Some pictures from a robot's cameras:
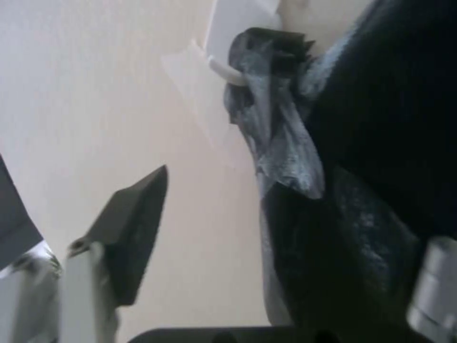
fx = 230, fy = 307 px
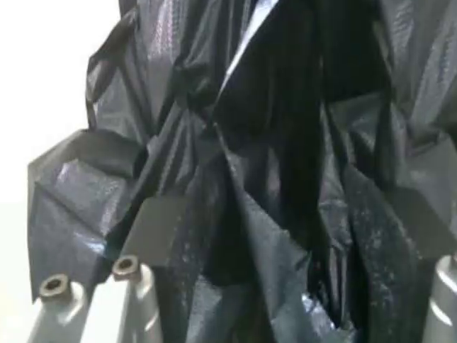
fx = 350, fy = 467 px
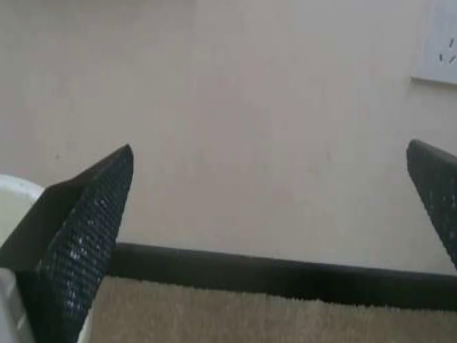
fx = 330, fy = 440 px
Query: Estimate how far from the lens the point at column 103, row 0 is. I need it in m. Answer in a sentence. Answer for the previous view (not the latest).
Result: Seen from the camera, the point at column 103, row 0 lies at a depth of 0.31m.
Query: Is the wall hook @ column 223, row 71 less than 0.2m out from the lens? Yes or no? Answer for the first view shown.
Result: yes
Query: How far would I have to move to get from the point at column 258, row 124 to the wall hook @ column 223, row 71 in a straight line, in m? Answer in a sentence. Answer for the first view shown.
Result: In the real scene, the point at column 258, row 124 and the wall hook @ column 223, row 71 are separated by 0.03m, point to point.
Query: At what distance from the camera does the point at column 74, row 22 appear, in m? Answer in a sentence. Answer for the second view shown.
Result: The camera sees the point at column 74, row 22 at a depth of 0.34m.
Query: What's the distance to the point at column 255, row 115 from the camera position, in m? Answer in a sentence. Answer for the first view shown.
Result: By my estimate, the point at column 255, row 115 is 0.13m from the camera.
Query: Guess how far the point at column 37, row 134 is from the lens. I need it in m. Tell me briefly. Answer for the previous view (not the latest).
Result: The depth of the point at column 37, row 134 is 0.42m.
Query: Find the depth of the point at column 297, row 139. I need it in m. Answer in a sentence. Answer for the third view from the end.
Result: The range from the camera to the point at column 297, row 139 is 0.12m.
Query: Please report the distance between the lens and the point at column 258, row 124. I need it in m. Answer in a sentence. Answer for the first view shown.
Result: The range from the camera to the point at column 258, row 124 is 0.13m.
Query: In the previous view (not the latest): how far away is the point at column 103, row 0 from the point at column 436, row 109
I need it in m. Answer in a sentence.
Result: The estimated distance from the point at column 103, row 0 to the point at column 436, row 109 is 0.29m.
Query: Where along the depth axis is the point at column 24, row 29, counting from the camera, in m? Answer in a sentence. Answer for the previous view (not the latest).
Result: The point at column 24, row 29 appears at a camera distance of 0.38m.
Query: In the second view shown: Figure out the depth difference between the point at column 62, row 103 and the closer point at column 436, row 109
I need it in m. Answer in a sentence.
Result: Along the optical axis, the point at column 62, row 103 is offset behind the point at column 436, row 109 by 0.27m.
